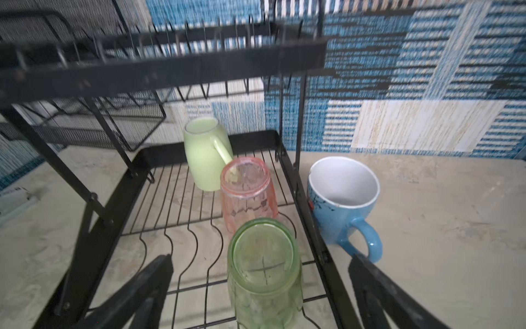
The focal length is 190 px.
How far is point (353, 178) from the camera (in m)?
0.26
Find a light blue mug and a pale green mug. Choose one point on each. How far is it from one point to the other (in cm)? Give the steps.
Light blue mug: pixel (344, 184), depth ≈ 26.7 cm
Pale green mug: pixel (207, 143), depth ≈ 28.8 cm
Gap in the image plane ≈ 21.2 cm
Depth gap = 28.8 - 26.7 = 2.1 cm
Distance = sqrt(gap in the image plane^2 + depth gap^2) = sqrt(21.2^2 + 2.1^2) = 21.3 cm
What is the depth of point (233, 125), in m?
0.47
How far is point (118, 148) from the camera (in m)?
0.30
